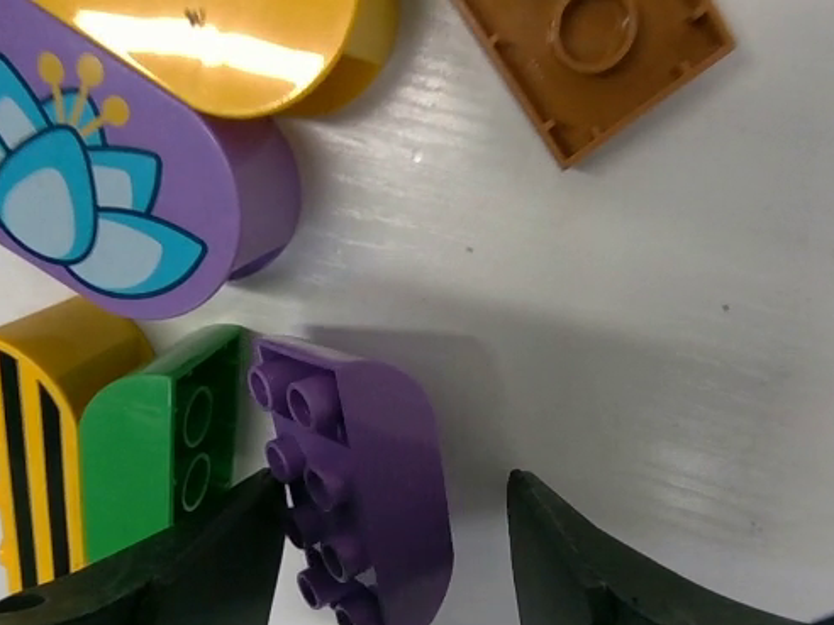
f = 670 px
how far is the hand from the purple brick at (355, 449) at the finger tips I estimate 3.3 cm.
